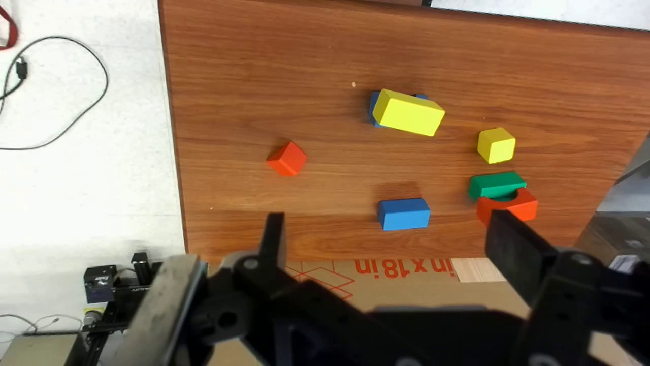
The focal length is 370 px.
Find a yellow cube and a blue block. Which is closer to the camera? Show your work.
Yellow cube: at (404, 112), depth ≈ 36.6 cm
Blue block: at (402, 214), depth ≈ 49.4 cm
Compare the depths: 36.6 < 49.4
Closer: yellow cube
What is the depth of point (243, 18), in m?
0.355
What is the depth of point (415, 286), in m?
0.553
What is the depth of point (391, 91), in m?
0.376
